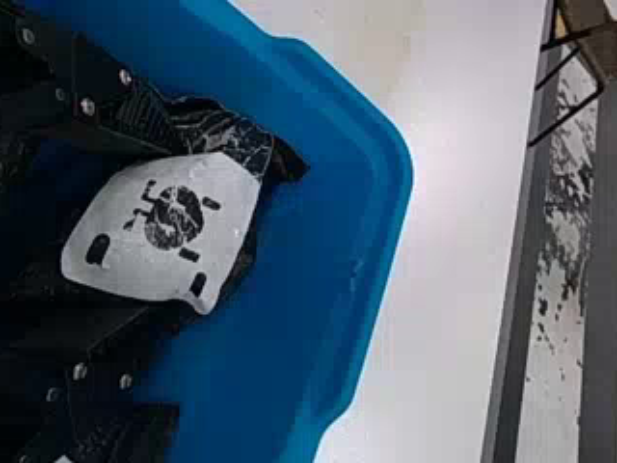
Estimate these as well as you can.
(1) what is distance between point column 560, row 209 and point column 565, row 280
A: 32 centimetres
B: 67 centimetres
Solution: A
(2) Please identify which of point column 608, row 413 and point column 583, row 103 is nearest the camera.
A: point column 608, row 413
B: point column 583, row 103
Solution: A
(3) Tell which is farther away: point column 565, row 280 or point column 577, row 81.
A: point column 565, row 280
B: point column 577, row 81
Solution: B
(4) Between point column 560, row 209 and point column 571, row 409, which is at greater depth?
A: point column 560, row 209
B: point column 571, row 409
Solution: A
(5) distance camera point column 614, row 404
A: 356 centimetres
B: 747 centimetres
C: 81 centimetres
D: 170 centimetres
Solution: D
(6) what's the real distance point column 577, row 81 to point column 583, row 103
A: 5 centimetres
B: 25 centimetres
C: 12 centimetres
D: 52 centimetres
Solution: B
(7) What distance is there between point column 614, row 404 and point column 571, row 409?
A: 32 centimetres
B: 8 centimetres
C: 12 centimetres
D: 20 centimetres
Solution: A
